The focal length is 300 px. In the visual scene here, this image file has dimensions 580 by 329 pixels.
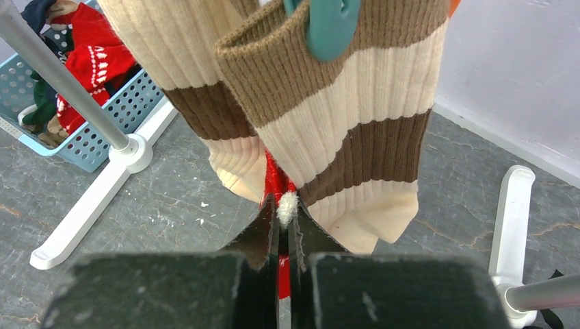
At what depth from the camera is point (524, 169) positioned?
413 millimetres

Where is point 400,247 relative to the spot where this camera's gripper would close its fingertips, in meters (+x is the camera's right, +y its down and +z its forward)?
(0.151, 0.093, 0.243)

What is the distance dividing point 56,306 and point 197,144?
1.527 feet

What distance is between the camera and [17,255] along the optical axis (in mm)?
409

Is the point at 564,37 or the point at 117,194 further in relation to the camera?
the point at 117,194

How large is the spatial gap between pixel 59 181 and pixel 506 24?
2.180 feet

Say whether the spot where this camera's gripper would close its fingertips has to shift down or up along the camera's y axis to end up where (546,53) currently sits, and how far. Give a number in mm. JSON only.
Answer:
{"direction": "up", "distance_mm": 152}

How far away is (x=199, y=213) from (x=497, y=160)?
45.1 cm

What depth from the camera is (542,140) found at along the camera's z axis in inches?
17.03

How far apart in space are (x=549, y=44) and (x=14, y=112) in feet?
2.58

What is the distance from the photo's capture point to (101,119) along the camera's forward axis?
1.226ft

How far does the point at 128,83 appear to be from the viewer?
0.44 m

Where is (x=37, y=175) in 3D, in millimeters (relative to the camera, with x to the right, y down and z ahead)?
(-397, 15, 464)

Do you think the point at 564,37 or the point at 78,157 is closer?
the point at 564,37

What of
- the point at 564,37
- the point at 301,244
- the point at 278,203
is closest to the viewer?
the point at 301,244

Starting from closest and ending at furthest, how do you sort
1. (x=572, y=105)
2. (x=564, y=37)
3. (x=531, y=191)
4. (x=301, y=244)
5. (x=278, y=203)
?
(x=301, y=244)
(x=278, y=203)
(x=564, y=37)
(x=572, y=105)
(x=531, y=191)

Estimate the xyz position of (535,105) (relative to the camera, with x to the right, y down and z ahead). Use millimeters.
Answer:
(342, -83, 406)

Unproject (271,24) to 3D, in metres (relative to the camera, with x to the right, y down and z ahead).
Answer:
(-0.005, -0.041, 0.085)

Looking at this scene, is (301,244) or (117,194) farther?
(117,194)

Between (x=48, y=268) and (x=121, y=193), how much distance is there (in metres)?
0.13

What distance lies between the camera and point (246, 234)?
0.09 meters

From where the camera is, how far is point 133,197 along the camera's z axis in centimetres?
44.1

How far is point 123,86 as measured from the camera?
45.8 centimetres

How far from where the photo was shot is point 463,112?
0.48 meters

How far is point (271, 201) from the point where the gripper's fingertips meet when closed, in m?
0.02

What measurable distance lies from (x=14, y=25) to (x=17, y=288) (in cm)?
33.8

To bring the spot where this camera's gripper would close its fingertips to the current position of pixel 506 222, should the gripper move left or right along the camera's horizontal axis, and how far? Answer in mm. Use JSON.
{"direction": "right", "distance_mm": 287}
